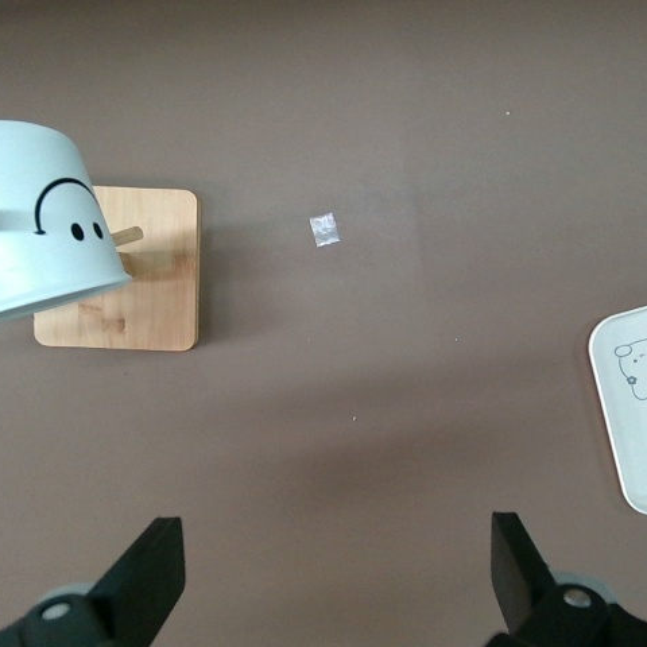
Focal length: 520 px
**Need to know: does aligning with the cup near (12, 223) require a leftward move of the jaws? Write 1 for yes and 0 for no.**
1

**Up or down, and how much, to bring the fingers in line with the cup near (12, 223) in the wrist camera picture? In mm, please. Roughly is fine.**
up: 105

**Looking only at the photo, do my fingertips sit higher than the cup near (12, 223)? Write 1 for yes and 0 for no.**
0

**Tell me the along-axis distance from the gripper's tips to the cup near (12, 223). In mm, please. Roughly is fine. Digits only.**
88

